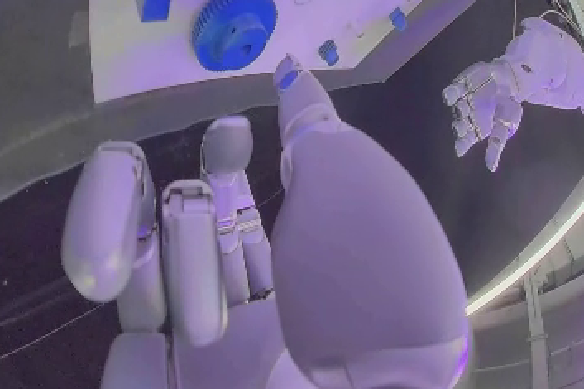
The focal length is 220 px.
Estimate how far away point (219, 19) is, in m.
0.116
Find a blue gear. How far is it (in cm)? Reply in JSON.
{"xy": [237, 24], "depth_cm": 12.2}
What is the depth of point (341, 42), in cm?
27.0
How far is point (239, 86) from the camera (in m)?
0.228
